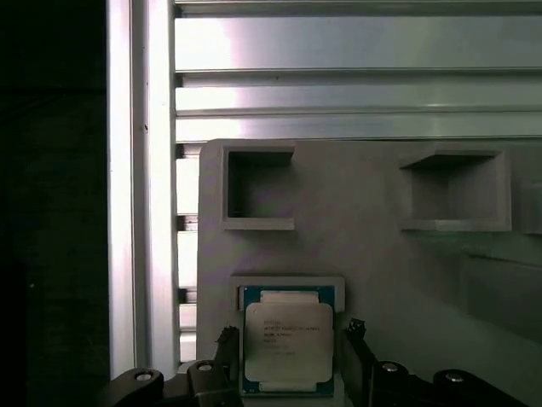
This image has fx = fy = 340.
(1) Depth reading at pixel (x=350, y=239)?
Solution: Looks like 181 millimetres.
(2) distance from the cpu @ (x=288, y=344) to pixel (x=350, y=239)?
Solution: That's roughly 63 millimetres.
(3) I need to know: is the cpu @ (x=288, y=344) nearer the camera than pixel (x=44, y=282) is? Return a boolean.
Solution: True
